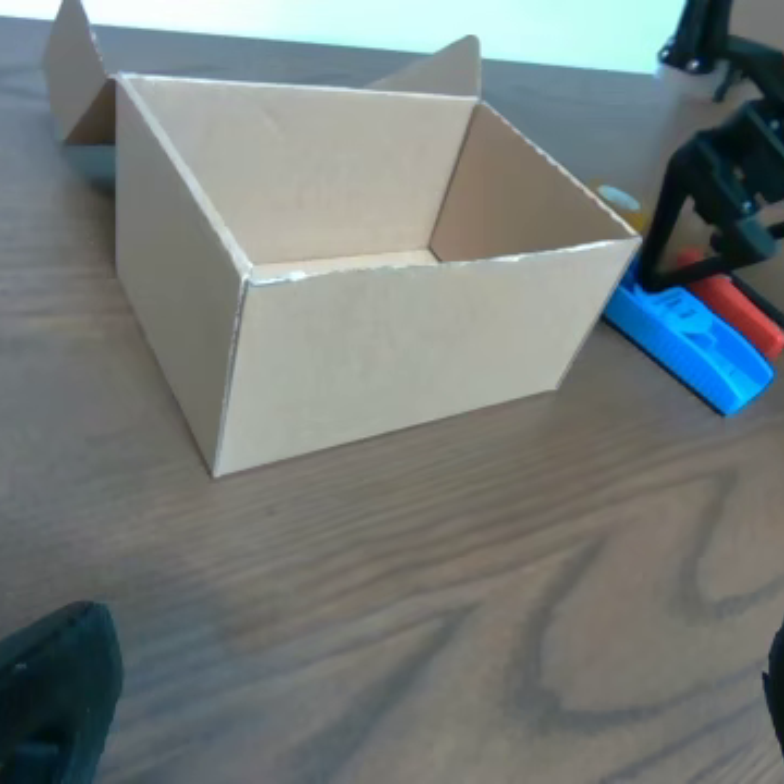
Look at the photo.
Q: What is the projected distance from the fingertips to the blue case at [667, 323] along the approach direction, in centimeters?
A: 33 cm
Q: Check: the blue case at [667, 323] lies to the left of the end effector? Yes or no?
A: no
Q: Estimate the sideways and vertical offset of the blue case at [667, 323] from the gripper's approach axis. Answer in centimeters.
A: right 14 cm; down 8 cm
